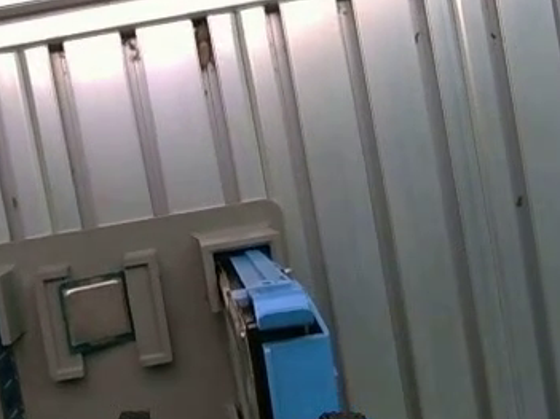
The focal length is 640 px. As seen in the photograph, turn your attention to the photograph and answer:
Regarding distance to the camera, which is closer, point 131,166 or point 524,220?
point 131,166

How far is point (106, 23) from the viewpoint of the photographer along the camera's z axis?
333 mm

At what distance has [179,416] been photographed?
0.343 meters

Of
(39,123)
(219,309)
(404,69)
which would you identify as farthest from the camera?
(404,69)

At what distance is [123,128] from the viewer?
33.8 centimetres

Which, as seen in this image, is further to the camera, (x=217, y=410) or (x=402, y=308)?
(x=402, y=308)

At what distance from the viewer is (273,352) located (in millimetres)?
193

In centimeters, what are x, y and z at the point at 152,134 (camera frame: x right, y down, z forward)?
(-7.0, -4.1, 34.2)

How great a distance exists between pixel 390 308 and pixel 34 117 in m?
0.224

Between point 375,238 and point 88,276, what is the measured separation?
0.522ft

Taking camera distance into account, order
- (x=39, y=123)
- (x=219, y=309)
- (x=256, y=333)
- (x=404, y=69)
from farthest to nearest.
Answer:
(x=404, y=69), (x=39, y=123), (x=219, y=309), (x=256, y=333)

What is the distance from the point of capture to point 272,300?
0.195 metres

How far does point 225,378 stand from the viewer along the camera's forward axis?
0.345 metres

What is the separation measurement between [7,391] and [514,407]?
281 millimetres

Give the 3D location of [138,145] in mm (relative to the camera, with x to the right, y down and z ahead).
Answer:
(-78, -35, 340)

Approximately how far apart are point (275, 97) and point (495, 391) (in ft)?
0.682

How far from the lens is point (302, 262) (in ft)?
1.171

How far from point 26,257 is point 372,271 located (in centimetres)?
19.0

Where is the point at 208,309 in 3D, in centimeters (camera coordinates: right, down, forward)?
(-3.9, 5.4, 34.1)

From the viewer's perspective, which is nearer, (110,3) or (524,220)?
(110,3)

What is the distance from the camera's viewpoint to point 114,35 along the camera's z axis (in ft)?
1.098

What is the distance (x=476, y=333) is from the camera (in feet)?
1.231

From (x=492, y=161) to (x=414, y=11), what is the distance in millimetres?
95
